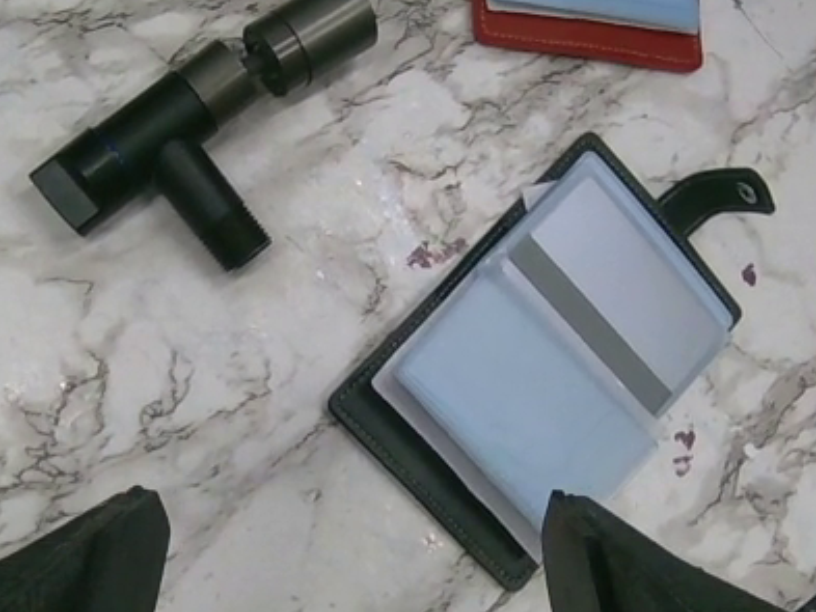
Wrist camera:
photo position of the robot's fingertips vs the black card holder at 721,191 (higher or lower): lower
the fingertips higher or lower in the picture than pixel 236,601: higher
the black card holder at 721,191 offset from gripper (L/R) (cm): 14.1 to the right
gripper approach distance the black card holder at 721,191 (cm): 19.5
